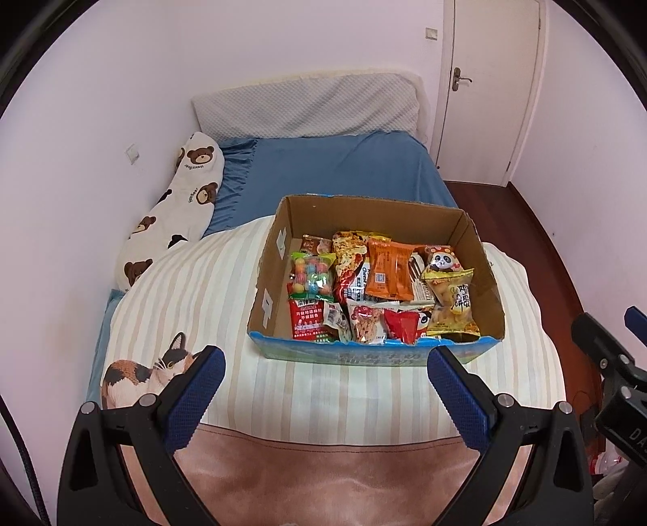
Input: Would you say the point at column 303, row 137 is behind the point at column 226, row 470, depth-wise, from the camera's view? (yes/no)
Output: Yes.
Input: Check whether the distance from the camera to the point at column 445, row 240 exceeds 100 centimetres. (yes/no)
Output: No.
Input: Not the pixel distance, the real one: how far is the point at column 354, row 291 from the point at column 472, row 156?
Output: About 231.6 centimetres.
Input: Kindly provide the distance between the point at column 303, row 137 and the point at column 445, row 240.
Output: About 137.9 centimetres.
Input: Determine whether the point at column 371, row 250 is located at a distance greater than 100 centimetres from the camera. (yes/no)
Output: No.
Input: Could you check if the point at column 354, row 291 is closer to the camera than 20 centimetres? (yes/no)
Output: No.
